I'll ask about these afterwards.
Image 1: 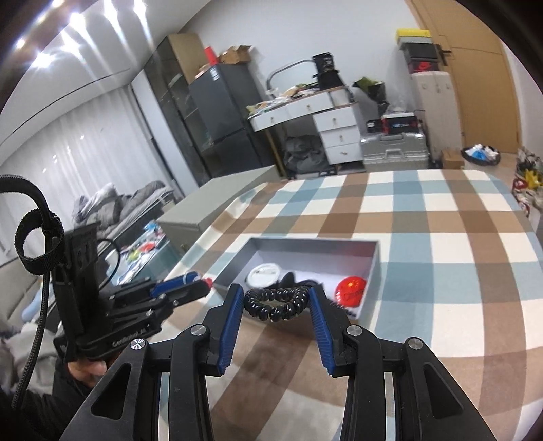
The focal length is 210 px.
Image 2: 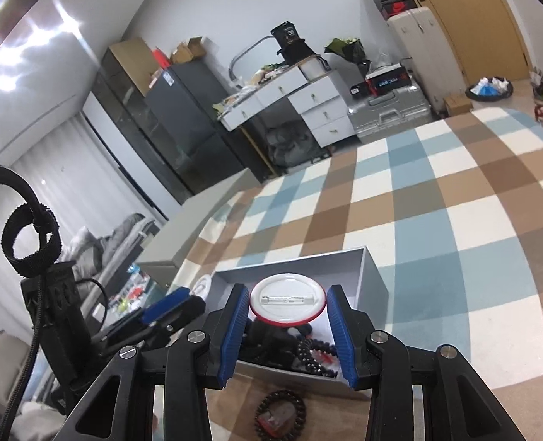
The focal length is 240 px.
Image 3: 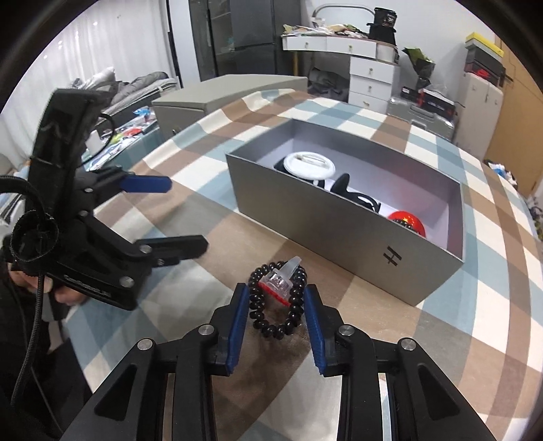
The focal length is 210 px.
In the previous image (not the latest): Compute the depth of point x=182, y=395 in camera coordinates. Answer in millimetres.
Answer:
It's 47 mm away.
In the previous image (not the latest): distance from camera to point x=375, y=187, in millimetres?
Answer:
It's roughly 320 mm from the lens.
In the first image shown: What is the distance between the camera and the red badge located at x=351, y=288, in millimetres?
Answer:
Its depth is about 233 mm.
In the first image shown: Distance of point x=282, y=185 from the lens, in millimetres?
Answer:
Point x=282, y=185 sits about 632 mm away.
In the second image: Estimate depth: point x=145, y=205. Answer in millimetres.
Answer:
Roughly 3146 mm.
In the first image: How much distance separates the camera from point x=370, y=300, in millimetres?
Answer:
About 182 mm from the camera.
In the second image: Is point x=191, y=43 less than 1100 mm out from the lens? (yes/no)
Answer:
no
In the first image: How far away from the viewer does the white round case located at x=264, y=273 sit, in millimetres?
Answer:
Close to 253 mm.
